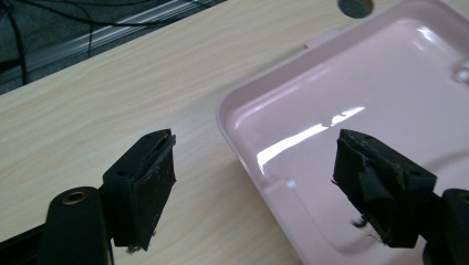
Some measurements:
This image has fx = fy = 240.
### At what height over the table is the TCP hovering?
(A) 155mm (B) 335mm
(A)

